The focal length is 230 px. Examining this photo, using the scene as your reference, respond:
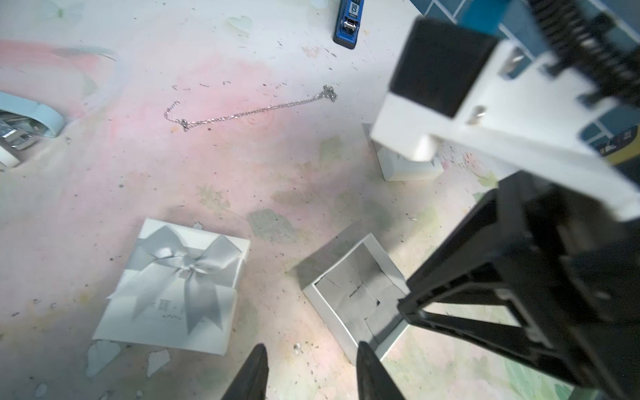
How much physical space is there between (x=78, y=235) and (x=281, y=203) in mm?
156

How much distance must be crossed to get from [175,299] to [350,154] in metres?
0.217

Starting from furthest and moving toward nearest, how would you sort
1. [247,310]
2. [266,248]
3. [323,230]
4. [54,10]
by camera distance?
[54,10], [323,230], [266,248], [247,310]

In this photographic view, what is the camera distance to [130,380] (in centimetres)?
13.6

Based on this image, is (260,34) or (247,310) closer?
(247,310)

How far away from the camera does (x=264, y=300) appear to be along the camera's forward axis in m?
0.180

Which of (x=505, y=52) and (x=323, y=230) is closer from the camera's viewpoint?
(x=505, y=52)

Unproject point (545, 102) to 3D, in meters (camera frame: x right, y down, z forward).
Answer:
(0.075, -0.030, 0.082)

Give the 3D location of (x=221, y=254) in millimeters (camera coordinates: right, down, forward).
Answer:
(-67, 35, 151)

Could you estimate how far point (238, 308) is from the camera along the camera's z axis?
0.172 metres

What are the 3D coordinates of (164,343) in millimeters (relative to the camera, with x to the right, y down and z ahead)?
(-90, 78, 123)

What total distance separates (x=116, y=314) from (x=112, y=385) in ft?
0.172

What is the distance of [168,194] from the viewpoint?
195 mm

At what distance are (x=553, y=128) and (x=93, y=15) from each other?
0.405 m

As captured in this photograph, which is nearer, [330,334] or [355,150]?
[330,334]

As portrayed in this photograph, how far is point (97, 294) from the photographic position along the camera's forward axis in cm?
15.1

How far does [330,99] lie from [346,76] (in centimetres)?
5.5

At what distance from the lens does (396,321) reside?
198 millimetres

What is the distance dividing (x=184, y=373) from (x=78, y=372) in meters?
0.062

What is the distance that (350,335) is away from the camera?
16.7 centimetres

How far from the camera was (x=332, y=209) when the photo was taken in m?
0.235

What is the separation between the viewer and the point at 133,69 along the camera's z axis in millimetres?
240

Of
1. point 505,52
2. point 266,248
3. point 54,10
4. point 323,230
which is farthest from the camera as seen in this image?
point 54,10
